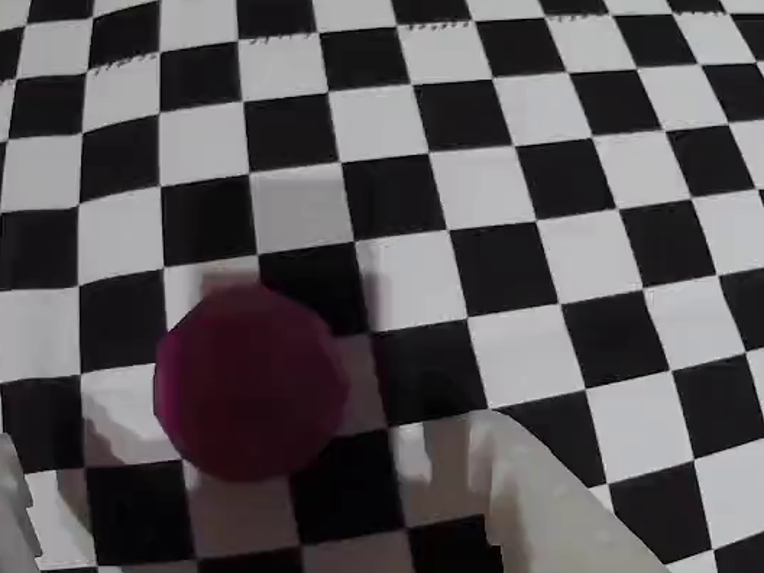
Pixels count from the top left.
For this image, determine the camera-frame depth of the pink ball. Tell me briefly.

The pink ball sits about 12.6 centimetres away.

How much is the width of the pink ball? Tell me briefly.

Just about 3.3 centimetres.

